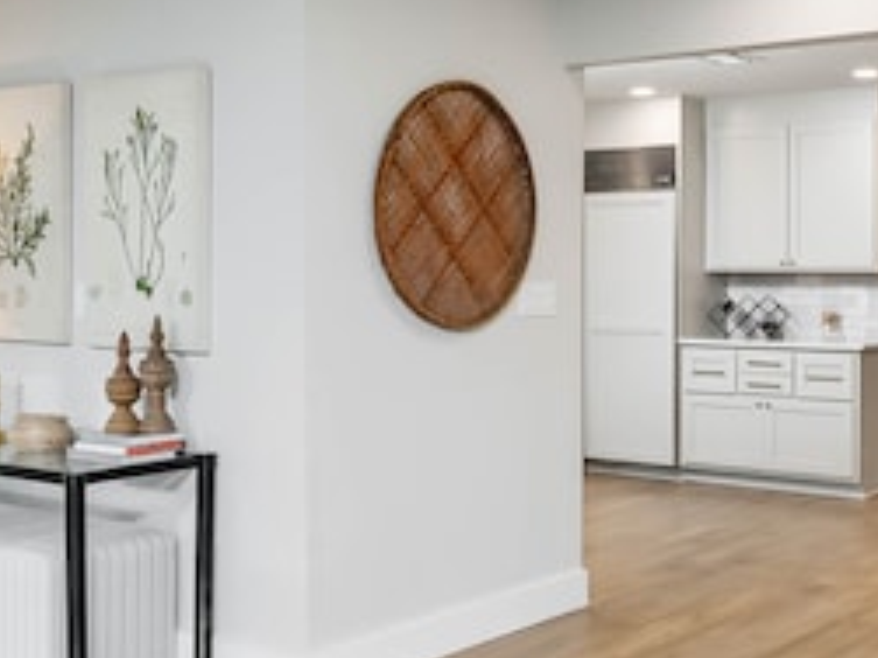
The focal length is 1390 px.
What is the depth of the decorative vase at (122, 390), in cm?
416.4
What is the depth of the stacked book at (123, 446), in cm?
409.4
